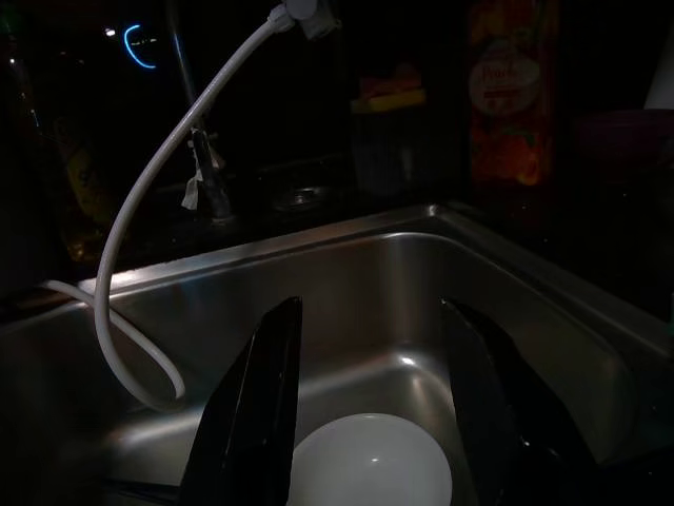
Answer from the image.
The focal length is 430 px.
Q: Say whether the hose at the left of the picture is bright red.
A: No, it's white
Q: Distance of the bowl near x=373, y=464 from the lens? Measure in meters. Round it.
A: 0.42
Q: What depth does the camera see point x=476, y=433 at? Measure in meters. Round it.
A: 0.08
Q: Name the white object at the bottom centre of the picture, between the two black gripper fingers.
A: A white bowl or plate
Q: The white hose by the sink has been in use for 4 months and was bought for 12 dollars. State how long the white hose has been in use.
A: 4 months
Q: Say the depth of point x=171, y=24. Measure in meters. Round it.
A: 0.44
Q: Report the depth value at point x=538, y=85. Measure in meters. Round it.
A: 0.44
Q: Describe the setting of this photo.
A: It is a dimly lit kitchen sink made of metal, with items on the dark counter behind it.
